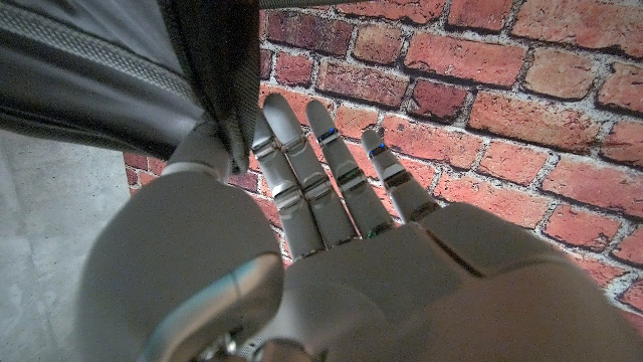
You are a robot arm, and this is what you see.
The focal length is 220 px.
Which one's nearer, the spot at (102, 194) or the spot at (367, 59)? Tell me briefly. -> The spot at (367, 59), by the look of it.
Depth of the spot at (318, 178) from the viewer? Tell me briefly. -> Approximately 0.13 m.
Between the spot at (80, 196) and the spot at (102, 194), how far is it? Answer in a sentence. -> I get 0.06 m.
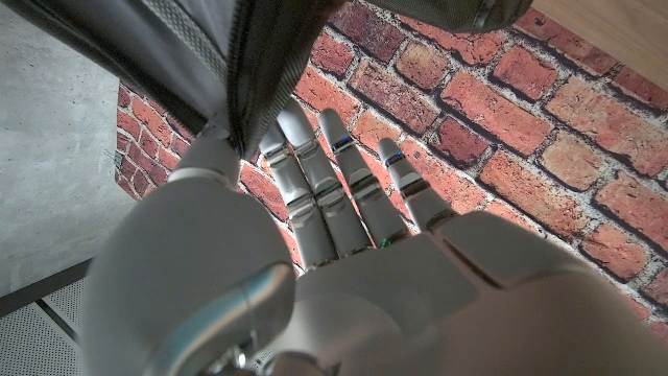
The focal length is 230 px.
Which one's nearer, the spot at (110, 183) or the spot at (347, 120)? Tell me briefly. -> The spot at (347, 120), by the look of it.
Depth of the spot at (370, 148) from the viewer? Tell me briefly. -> Approximately 0.48 m.
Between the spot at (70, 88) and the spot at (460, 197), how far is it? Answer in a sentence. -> I get 1.13 m.
